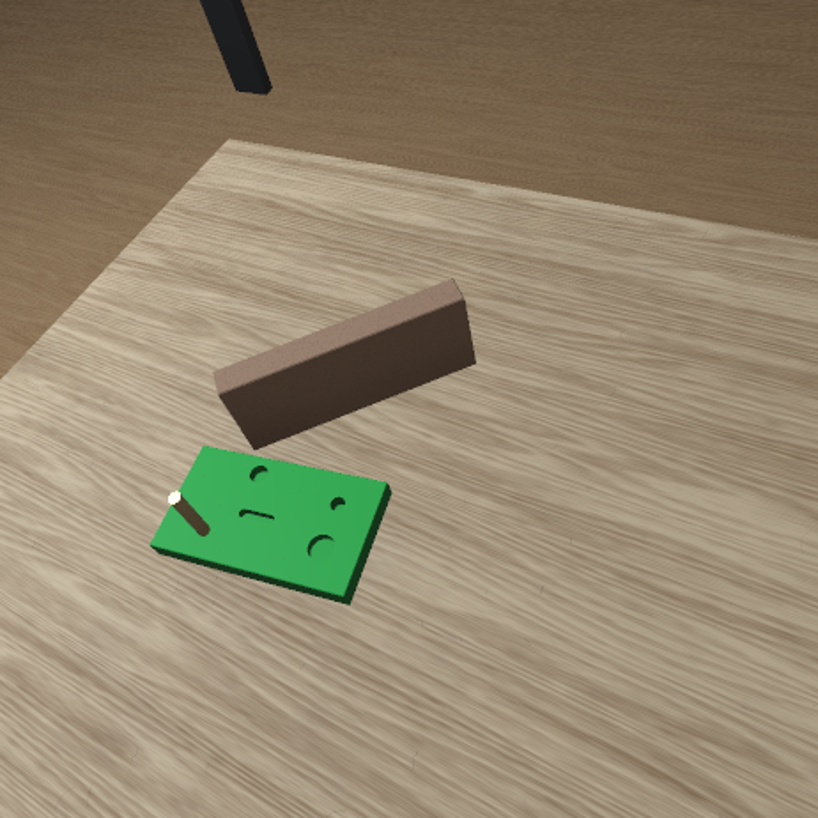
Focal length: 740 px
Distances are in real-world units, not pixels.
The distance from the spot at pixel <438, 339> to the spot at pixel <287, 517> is 15 cm.
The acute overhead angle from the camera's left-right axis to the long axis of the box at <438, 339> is 19°.
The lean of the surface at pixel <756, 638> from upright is 90°.
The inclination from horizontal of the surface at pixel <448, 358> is 90°.
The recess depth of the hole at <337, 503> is 1 cm.
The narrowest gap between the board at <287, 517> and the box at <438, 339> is 1 cm.
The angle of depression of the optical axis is 52°.
